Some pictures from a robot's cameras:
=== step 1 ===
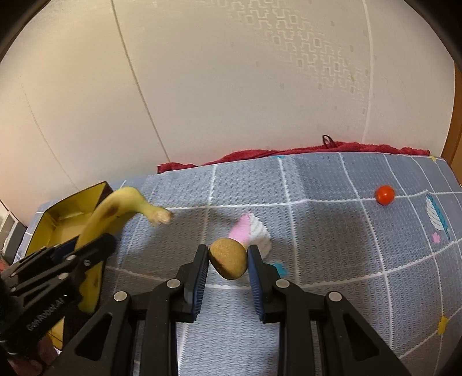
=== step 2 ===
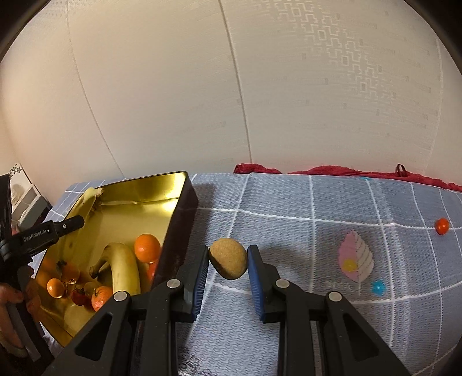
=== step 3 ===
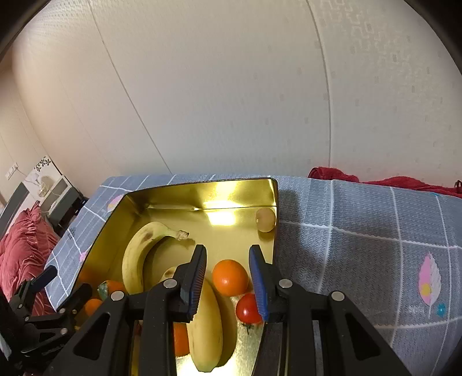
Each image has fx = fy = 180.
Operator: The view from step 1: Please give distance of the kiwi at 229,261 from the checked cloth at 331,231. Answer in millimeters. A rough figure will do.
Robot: My estimate is 134mm.
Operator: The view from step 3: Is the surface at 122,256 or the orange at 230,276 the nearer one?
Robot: The orange at 230,276 is closer to the camera.
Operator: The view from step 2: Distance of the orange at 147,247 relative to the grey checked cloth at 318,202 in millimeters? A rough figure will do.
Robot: Looks like 227mm.
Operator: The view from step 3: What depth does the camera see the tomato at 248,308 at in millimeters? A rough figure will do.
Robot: It's about 133mm away.
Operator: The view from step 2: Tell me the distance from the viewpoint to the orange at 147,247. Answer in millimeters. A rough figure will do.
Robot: Its depth is about 186mm.
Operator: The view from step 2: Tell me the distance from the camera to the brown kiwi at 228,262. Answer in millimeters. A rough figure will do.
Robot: The brown kiwi at 228,262 sits about 107mm away.
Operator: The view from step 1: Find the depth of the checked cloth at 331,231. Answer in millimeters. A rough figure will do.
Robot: Somewhere near 173mm.
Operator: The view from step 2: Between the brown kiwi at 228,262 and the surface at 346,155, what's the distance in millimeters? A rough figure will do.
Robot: approx 280mm
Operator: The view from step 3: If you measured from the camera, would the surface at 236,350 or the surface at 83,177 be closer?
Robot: The surface at 236,350 is closest.
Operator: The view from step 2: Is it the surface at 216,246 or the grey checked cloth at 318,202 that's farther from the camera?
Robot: The grey checked cloth at 318,202, by depth.
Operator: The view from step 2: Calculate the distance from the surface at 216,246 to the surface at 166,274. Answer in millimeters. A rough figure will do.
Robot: They're about 76mm apart.
